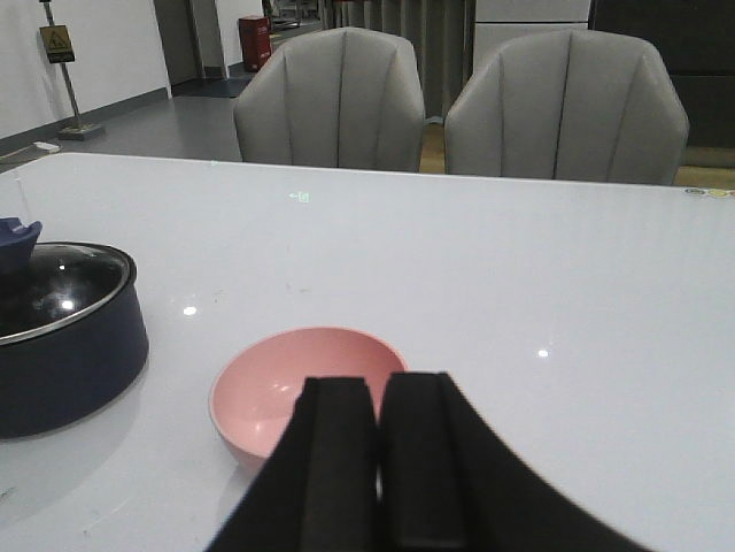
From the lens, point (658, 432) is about 41 centimeters away.
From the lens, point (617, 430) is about 41 centimeters away.
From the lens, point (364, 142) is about 141 centimeters away.
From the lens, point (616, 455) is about 39 centimeters away.
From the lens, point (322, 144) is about 146 centimeters away.
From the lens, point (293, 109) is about 143 centimeters away.
